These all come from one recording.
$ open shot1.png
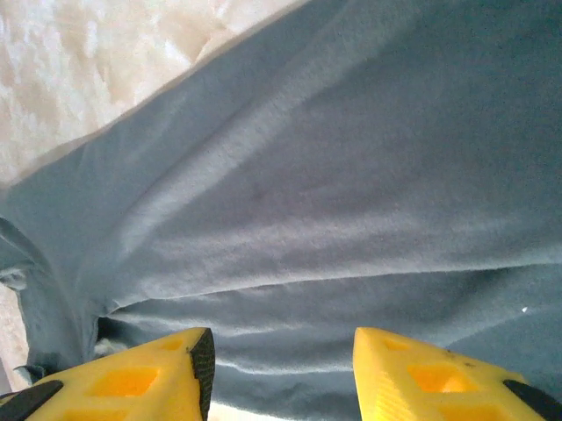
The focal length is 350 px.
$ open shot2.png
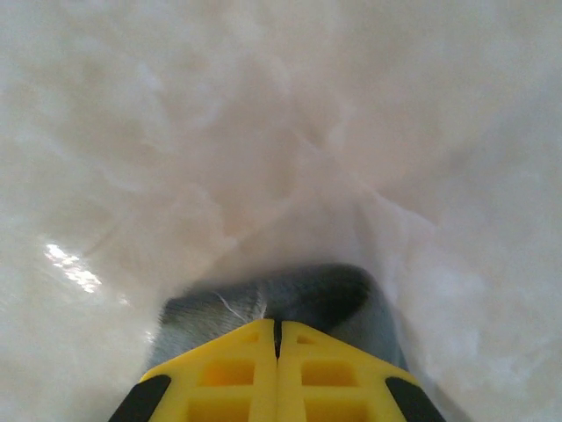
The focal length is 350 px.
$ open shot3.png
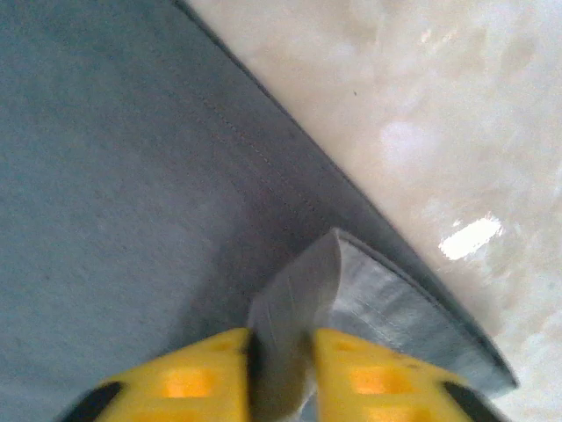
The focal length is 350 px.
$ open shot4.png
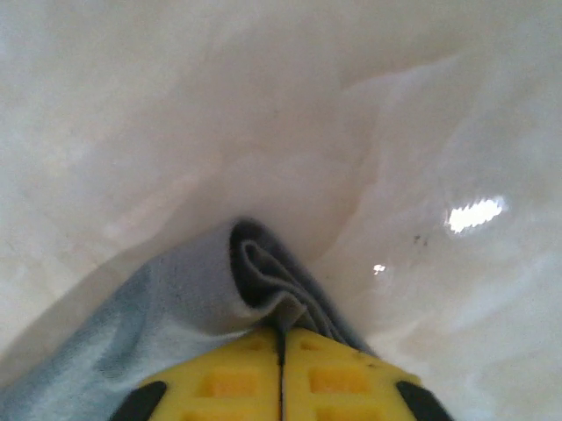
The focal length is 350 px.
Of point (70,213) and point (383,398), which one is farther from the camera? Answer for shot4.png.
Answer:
Point (70,213)
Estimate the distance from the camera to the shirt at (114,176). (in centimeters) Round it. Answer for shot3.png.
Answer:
Around 13cm
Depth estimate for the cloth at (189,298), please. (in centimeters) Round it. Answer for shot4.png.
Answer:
Around 8cm
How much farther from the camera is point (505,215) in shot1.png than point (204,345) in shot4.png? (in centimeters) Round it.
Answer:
5cm
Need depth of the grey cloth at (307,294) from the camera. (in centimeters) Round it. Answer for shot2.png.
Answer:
Around 10cm
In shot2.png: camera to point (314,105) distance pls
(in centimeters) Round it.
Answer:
Around 9cm
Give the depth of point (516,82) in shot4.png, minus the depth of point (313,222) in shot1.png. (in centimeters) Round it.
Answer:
-12cm
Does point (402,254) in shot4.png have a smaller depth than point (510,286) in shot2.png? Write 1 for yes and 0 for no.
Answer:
1
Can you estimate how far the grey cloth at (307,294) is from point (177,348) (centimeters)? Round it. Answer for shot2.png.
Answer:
Around 4cm
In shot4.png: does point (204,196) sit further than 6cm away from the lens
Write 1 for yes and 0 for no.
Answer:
1
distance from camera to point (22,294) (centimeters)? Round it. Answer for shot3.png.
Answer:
Around 15cm
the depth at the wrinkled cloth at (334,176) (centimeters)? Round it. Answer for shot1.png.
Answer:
Around 17cm
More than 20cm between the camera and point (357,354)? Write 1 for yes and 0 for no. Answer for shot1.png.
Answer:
0
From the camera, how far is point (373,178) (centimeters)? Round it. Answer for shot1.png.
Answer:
Around 16cm
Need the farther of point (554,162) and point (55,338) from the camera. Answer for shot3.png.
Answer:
Point (55,338)
